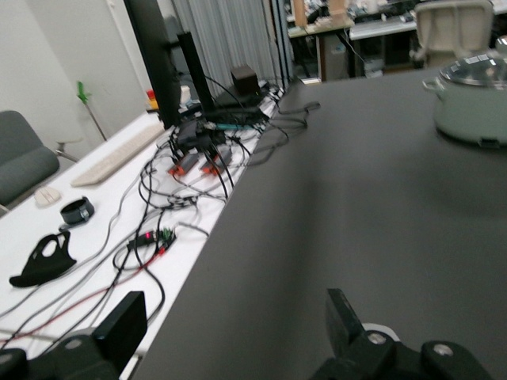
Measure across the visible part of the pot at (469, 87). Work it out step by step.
Real size ≈ 18.6 cm
Edges: (464, 58), (464, 140)
Apparent size = 140 - 58 = 82 px
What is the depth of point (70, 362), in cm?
9.7
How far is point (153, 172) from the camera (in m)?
0.92
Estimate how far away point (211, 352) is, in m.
0.41
